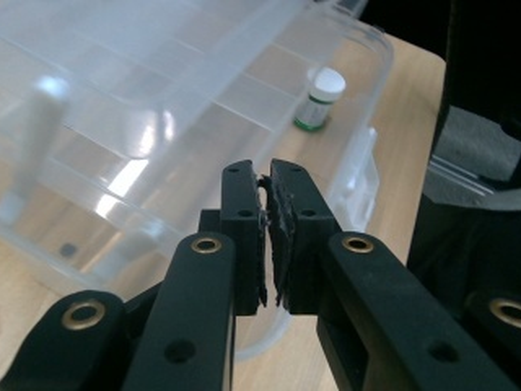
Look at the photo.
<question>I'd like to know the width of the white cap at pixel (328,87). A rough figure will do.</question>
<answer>Around 3 cm, I'd say.</answer>
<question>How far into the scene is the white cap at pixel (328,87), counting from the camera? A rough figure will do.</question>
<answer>It's 34 cm away.</answer>
